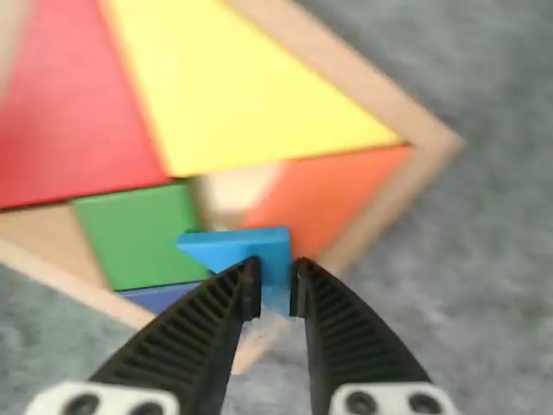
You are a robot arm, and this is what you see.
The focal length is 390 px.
Estimate depth: the large yellow triangle near column 234, row 86. A rough figure will do. Reply in plain English. I'd estimate 4 inches.
How far does the camera sit from the small blue triangle near column 238, row 244? A rough figure will do. Reply in plain English. Looks like 5 inches.
Is the green square near column 138, row 234 small enough across to fit a 0.57 inches opening? (Y/N) N
Measure the large yellow triangle near column 234, row 86 to the green square near column 138, row 234, straight line. A rough figure will do. Reply in plain English. About 2 inches.
